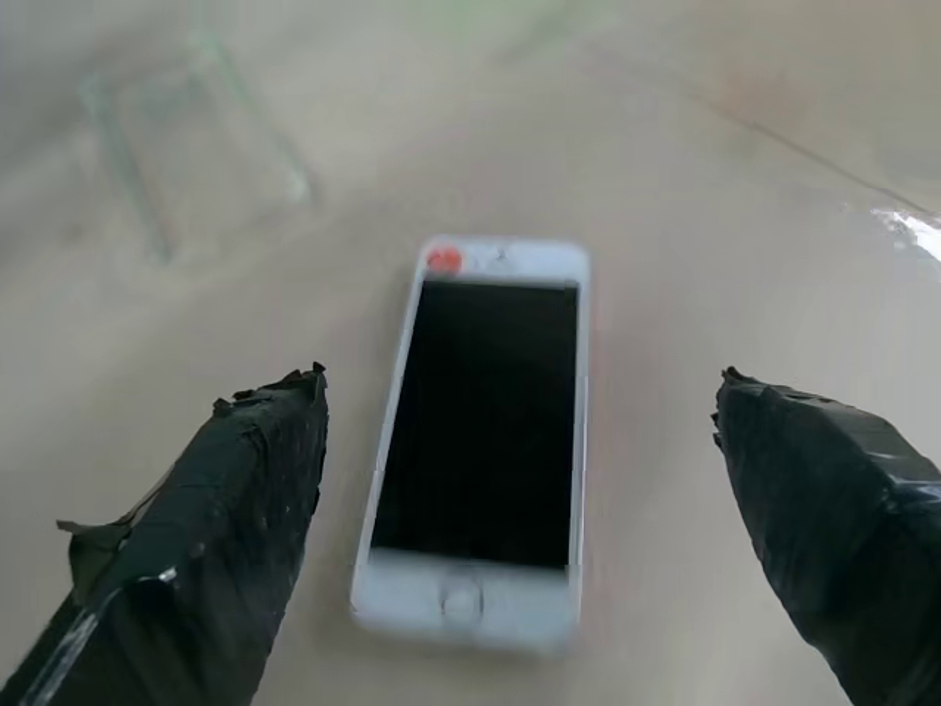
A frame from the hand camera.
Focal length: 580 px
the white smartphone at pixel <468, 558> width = 0.054 metres
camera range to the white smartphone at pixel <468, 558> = 0.139 metres
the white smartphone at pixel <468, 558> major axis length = 0.119 metres
